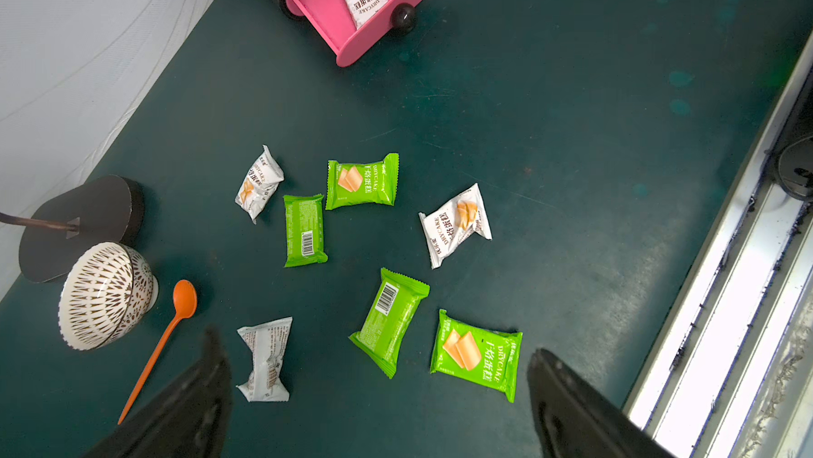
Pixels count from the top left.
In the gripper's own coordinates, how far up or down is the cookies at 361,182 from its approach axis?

5.4 centimeters down

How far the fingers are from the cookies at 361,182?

24.6 centimeters

